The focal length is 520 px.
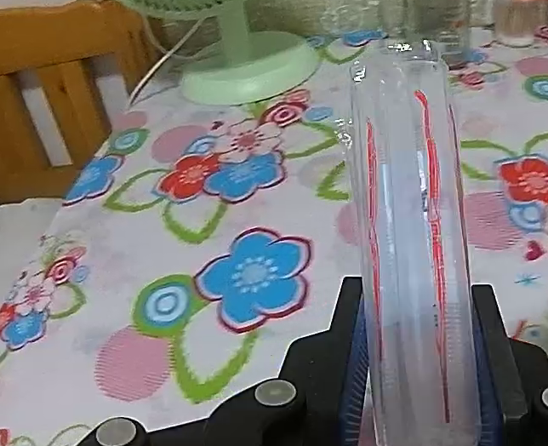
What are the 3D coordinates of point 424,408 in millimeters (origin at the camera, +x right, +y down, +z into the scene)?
(25, 34, 88)

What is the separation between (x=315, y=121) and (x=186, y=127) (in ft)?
0.46

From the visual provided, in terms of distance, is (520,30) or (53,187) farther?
(53,187)

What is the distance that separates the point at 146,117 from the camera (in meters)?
0.58

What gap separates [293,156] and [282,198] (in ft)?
0.19

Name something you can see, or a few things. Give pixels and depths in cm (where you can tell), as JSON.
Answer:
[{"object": "flowered table", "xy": [203, 247], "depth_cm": 40.0}, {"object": "clear plastic zip bag", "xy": [412, 247]}]

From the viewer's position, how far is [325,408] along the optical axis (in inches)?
3.13

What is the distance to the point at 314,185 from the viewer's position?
16.93 inches

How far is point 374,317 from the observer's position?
104 mm

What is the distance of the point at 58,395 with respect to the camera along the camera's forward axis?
317mm

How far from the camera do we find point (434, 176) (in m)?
0.11

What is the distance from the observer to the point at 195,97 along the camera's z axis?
1.932ft

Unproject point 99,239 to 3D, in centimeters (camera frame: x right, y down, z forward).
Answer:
(-15.0, 1.7, 43.0)

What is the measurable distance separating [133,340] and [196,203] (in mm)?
142

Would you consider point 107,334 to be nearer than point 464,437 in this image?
No

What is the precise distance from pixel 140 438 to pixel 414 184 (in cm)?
7.8

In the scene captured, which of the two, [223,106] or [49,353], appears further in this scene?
[223,106]

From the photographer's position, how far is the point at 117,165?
1.693 ft
